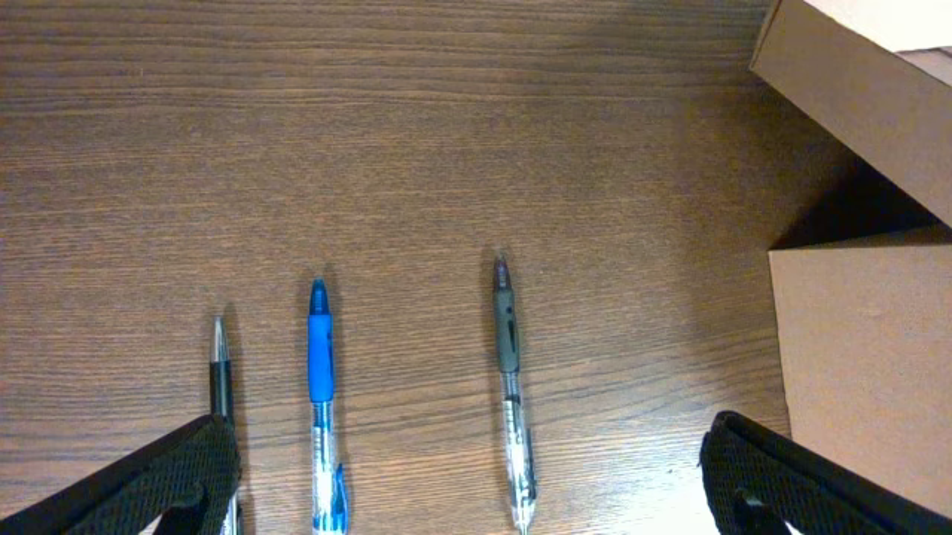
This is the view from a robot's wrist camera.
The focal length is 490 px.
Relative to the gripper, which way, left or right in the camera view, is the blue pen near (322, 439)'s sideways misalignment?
left
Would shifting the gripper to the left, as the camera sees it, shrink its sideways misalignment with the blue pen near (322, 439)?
yes
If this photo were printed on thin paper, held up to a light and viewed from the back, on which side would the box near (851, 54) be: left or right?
left
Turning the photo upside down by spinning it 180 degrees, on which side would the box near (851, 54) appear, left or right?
left
